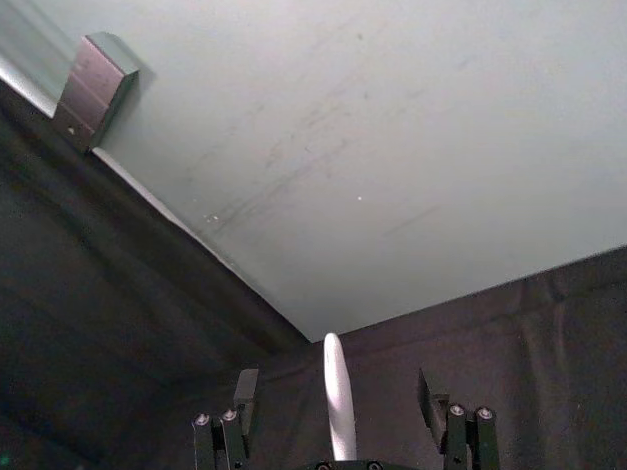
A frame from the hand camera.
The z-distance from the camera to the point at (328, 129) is 0.671 m.
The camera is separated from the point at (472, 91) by 0.559 m.
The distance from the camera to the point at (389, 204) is 0.723 m.
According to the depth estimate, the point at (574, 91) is 0.519 m from the camera.
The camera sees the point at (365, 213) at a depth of 0.754 m.
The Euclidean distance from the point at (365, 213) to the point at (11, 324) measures 0.733 m.
